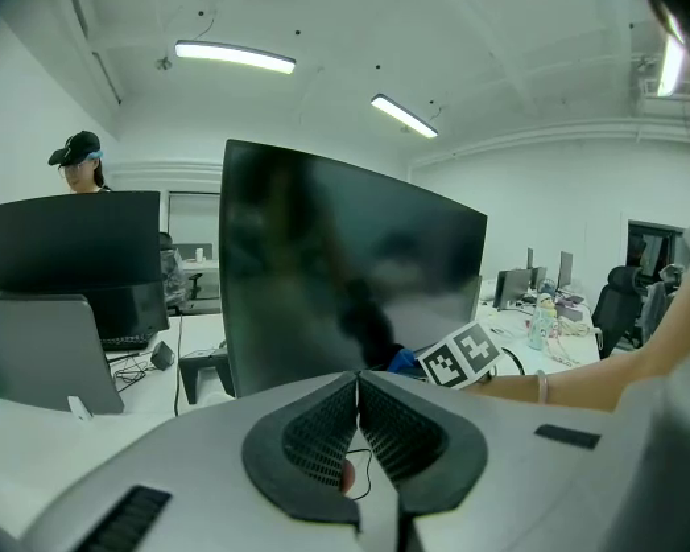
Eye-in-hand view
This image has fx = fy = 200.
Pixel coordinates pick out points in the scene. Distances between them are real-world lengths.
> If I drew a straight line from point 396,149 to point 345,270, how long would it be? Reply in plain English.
~4.339 metres
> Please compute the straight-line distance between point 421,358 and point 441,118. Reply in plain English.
Approximately 3.876 metres.
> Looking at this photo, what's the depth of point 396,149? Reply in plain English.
Roughly 3.612 metres.
